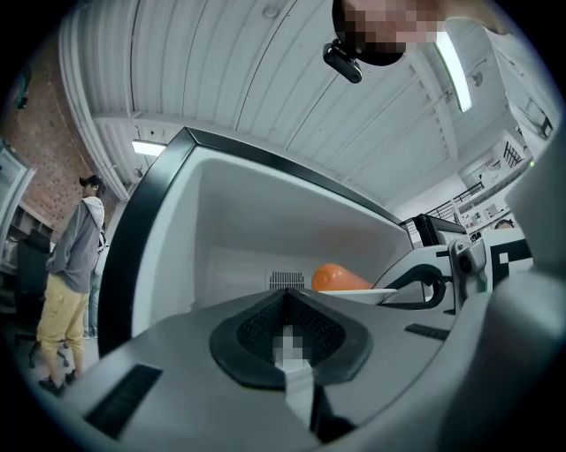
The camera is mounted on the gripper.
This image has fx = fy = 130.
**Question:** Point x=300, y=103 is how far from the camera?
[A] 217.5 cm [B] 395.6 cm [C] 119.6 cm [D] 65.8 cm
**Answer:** C

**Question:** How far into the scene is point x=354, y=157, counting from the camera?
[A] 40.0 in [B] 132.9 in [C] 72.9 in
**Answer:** C

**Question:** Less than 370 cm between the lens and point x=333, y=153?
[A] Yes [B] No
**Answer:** A

